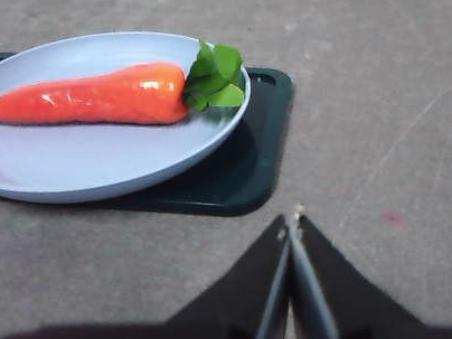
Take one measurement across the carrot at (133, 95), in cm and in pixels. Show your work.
True size ≈ 15.3 cm
Edges: (20, 124), (239, 69)
Size in pixels = √((239 - 20)² + (124 - 69)²) = 226 px
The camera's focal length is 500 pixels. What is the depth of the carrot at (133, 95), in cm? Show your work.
Distance = focal length × true size / size in pixels = 500 × 15.3 / 226 = 33.8 cm
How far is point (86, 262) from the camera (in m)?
0.269
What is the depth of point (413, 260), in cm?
26.9
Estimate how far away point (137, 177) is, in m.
0.277
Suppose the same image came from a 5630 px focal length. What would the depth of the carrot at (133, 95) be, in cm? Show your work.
Distance = focal length × true size / size in pixels = 5630 × 15.3 / 226 = 381.1 cm
